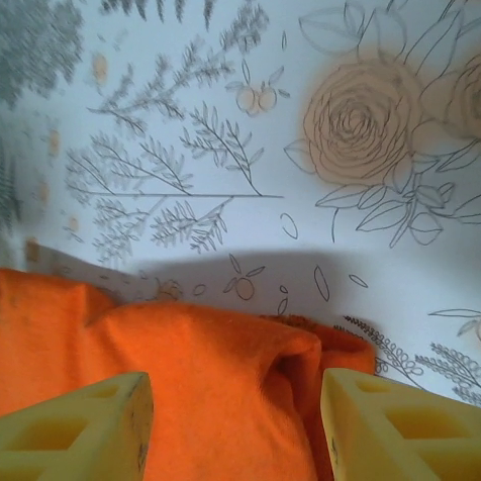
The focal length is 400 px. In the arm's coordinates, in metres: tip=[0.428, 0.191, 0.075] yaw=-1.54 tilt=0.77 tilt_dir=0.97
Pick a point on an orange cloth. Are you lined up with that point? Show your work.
Orange cloth: pixel (234, 375)
Going straight down, the gripper lands at: (307, 351)
Offset right in the image ≈ -0.020 m
Offset up in the image ≈ -0.008 m
Image right, in the arm's axes = (cos(yaw), sin(yaw)) = (cos(-1.54), sin(-1.54)) = (0.031, -1.000)
Image up, in the arm's axes = (-sin(yaw), cos(yaw)) = (1.000, 0.031)
Move = offset right × image right + offset up × image up = -0.020 × (0.031, -1.000) + (-0.008) × (1.000, 0.031) = (-0.009, 0.020) m
Goal = tip + move = (0.428, 0.191) + (-0.009, 0.020) = (0.419, 0.211) m
Length of the move = √((-0.009)² + 0.020²) = 0.022 m
Lined up (within 0.02 m)? 0.022 ≥ 0.02, so no
